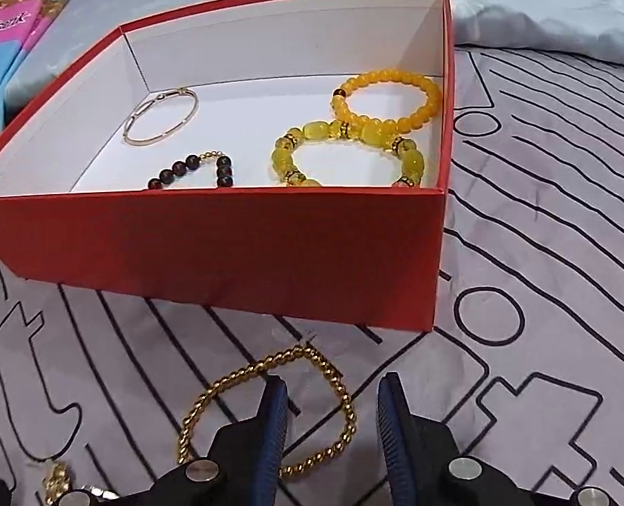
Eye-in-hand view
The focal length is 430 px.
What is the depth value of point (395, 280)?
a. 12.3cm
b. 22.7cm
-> a. 12.3cm
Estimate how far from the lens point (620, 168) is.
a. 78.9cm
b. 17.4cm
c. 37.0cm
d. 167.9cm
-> b. 17.4cm
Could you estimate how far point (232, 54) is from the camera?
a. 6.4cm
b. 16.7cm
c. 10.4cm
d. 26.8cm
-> d. 26.8cm
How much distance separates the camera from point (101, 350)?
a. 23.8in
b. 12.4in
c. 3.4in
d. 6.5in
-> d. 6.5in
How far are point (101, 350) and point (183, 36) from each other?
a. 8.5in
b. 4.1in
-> a. 8.5in
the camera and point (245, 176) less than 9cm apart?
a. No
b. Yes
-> a. No
